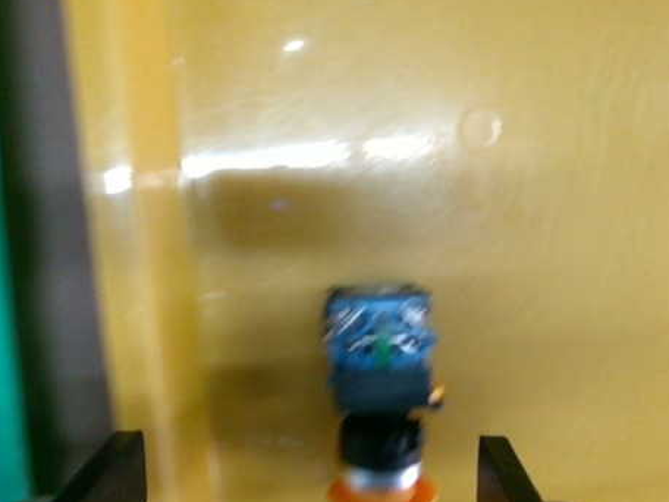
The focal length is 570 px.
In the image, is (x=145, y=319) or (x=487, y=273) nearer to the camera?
(x=145, y=319)

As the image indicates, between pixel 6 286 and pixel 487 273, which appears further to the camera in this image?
pixel 487 273

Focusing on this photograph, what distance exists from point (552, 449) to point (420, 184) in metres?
0.120

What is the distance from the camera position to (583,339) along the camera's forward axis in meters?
0.221

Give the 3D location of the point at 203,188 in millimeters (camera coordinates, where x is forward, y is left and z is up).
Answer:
(203, 46, 22)

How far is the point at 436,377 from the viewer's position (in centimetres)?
21.9

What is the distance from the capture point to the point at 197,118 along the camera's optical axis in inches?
7.87

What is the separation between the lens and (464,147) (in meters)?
0.209

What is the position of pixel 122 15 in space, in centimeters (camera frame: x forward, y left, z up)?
(17.5, 6.5, 7.2)

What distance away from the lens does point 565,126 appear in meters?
0.211

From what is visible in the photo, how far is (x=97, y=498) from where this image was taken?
124 millimetres

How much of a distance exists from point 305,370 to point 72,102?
0.126m

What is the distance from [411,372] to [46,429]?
133mm

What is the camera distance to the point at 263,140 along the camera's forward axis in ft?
0.665

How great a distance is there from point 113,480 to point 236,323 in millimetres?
83

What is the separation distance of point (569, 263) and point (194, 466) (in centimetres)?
15.9

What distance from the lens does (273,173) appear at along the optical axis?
0.204m

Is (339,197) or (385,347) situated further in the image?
(339,197)

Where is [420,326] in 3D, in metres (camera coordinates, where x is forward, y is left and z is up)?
(0.188, -0.029, -0.025)

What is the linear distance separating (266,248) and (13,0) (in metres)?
0.119

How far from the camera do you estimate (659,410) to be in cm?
22.7
